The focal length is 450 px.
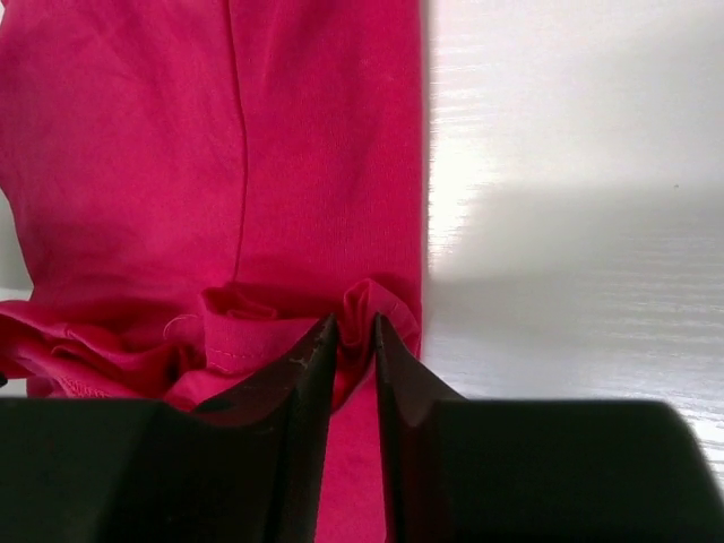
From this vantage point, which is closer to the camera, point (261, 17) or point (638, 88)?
point (638, 88)

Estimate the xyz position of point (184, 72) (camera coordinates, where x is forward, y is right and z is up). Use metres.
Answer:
(0.165, -0.070, 0.073)

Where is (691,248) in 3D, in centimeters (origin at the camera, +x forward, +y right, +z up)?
(12.9, 9.4, 0.6)

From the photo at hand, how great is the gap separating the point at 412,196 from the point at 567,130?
0.169 ft

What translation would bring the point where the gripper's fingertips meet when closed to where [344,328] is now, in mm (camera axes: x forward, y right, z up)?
(9, -4, -2)

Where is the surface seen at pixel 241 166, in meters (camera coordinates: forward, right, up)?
(0.162, -0.048, 0.037)

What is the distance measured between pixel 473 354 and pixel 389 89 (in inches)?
3.76

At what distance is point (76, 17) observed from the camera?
0.179m

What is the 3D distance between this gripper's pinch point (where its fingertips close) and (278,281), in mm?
36

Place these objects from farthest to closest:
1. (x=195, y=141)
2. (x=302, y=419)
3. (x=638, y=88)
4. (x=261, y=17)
1. (x=195, y=141)
2. (x=261, y=17)
3. (x=638, y=88)
4. (x=302, y=419)

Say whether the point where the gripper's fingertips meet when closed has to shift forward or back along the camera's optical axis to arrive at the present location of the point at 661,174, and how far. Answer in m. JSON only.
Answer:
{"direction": "back", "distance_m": 0.021}

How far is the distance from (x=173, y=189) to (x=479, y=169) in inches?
4.72

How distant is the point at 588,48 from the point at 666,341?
0.092 m

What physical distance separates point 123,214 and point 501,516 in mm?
201

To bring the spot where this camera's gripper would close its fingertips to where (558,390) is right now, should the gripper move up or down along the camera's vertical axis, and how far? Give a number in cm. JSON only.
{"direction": "down", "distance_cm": 2.3}

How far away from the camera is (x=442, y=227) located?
153 mm

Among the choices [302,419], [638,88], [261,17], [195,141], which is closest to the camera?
[302,419]

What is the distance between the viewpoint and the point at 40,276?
21.4cm

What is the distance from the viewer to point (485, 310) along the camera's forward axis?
154 millimetres

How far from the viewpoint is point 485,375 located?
0.522 ft

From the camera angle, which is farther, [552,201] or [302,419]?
[552,201]

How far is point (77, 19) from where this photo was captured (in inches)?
7.04

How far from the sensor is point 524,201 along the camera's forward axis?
143 mm

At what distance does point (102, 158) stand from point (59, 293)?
2.70 inches

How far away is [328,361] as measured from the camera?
4.65 inches

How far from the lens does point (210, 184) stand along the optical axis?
17.1cm
